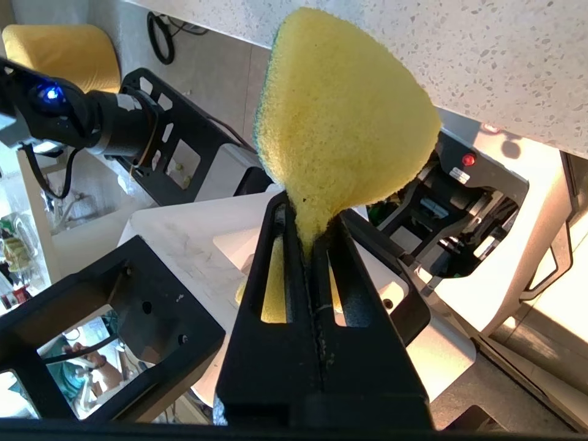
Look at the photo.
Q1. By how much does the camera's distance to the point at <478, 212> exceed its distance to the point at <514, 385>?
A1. roughly 25.8 inches

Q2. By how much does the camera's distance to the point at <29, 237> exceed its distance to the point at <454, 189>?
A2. roughly 12.4 inches

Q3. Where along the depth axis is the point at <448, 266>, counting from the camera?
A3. roughly 43.3 inches

